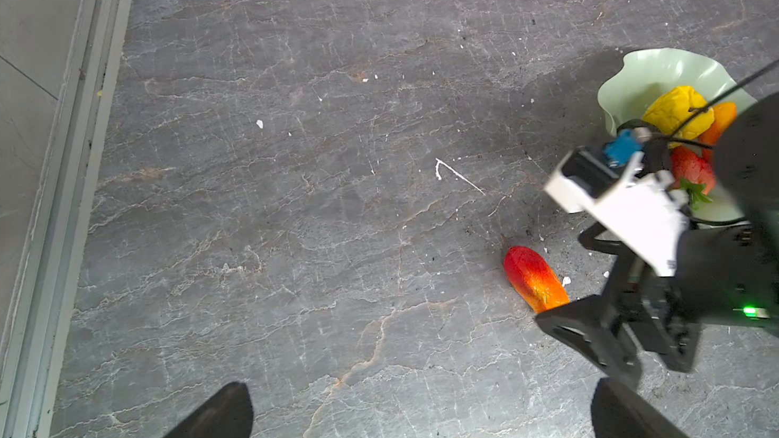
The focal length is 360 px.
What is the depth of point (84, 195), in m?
0.345
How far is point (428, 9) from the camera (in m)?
0.465
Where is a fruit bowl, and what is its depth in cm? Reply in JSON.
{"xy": [654, 70], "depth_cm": 45.0}
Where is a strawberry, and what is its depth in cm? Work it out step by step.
Location: (690, 169)
Edge pixels: (684, 147), (702, 202)
Span in the image = √((702 − 684)² + (202 − 147)²) = 58 px
True span ≈ 6.5 cm
Depth = focal length × true span / span in the image = 360 × 6.5 / 58 = 40.3 cm
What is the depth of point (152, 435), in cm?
30.2
